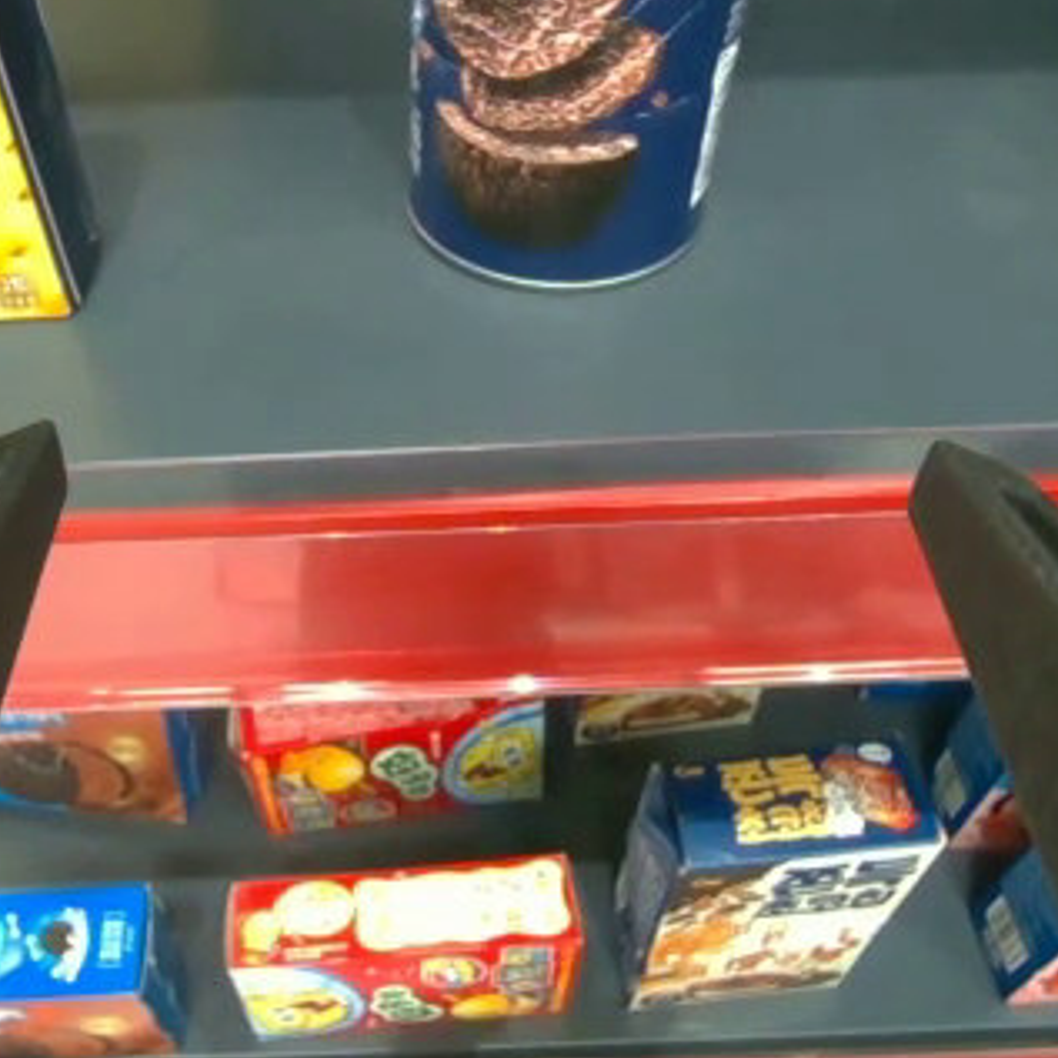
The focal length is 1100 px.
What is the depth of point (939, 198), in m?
0.255
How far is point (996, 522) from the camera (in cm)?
11.0
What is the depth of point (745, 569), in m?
0.214
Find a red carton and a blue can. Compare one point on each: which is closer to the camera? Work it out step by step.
Red carton: pixel (425, 942), depth ≈ 41.2 cm
Blue can: pixel (575, 8), depth ≈ 19.6 cm
Comparison: 19.6 < 41.2
Closer: blue can
